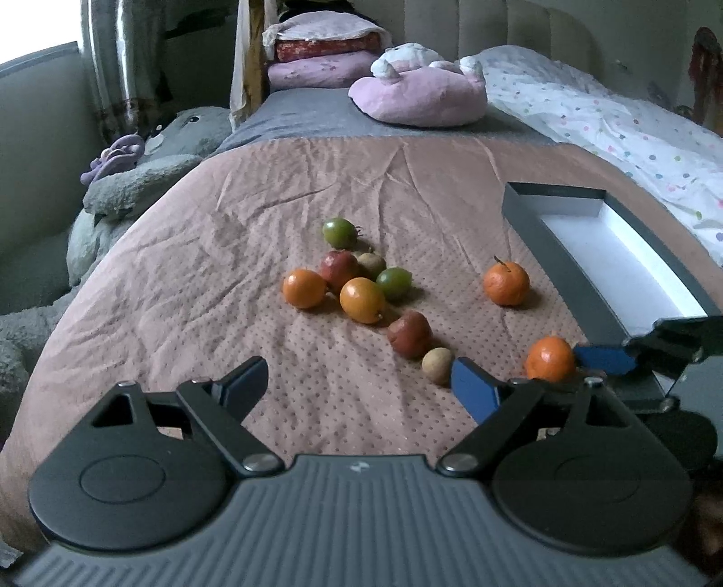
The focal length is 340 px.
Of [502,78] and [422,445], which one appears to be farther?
[502,78]

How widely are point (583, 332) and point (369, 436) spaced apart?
205 millimetres

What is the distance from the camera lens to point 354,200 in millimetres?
413

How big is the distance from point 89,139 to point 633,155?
6.108 feet

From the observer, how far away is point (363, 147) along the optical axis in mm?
549

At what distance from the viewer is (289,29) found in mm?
1051

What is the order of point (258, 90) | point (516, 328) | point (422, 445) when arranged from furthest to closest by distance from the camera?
1. point (258, 90)
2. point (516, 328)
3. point (422, 445)

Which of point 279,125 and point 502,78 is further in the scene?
point 502,78

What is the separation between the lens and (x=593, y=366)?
0.657 feet

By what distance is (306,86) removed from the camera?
1140 millimetres

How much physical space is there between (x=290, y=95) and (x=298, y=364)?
1.096m

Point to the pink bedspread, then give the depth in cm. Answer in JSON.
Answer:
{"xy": [280, 190], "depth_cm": 43.1}

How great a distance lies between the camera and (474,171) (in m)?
0.486

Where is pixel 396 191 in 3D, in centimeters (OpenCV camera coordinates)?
(4.6, -12.0, 43.0)

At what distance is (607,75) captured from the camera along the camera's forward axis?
63.44 inches

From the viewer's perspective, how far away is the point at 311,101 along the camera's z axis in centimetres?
92.6

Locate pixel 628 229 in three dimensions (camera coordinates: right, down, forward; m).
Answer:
(0.358, -0.072, 0.343)

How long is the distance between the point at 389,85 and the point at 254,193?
42.4 cm
